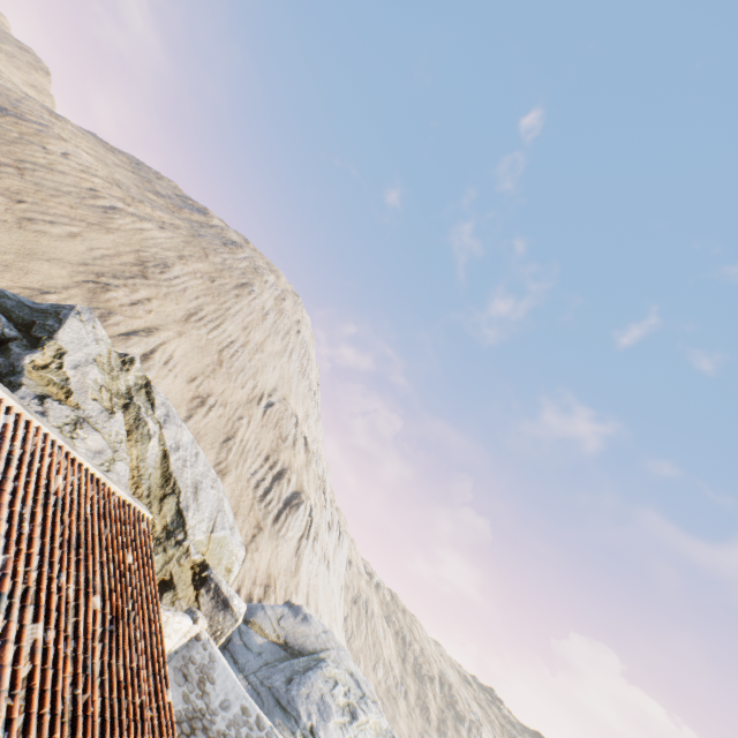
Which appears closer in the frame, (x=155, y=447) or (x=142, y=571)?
(x=142, y=571)

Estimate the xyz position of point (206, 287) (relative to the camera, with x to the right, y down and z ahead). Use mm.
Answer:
(-22776, -11429, 51875)

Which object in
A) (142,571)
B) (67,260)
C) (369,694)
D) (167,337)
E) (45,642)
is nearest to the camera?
(45,642)

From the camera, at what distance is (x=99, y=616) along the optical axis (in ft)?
18.3

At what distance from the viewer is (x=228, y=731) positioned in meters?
11.0

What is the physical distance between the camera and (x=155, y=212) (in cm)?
5369

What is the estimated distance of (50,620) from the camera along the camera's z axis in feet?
15.0

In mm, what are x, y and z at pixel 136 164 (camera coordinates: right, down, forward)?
(-45023, -39660, 71500)

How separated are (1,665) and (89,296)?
3656 centimetres

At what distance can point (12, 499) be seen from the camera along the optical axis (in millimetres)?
4887

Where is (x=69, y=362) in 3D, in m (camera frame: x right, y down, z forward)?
(-10.83, -0.23, 13.36)

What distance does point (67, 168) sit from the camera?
41.4 m

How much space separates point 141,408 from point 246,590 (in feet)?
71.7

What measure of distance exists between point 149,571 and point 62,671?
3.18 m

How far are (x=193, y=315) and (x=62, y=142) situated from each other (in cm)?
2571

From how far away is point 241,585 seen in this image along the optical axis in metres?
29.8

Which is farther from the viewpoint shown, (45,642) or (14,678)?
(45,642)

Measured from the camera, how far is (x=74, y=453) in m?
6.73

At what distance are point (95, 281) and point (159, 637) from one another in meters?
37.4

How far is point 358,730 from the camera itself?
13766mm

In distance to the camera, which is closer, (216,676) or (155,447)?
(216,676)

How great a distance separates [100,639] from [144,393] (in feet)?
42.8

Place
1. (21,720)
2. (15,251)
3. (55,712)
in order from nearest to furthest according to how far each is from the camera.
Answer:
(21,720) → (55,712) → (15,251)
